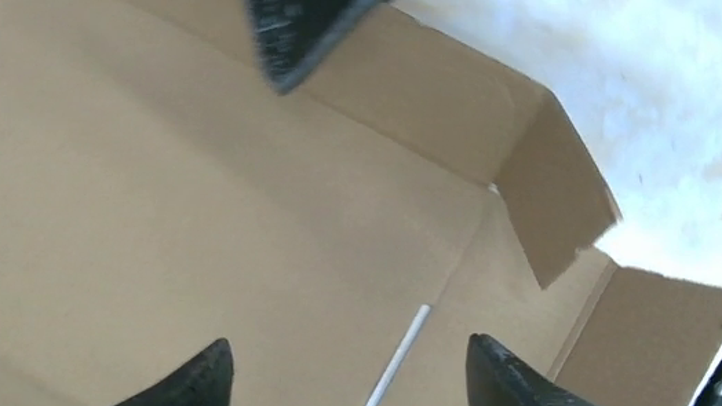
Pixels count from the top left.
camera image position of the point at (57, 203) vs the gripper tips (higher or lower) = higher
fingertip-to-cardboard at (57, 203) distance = 20.2 cm
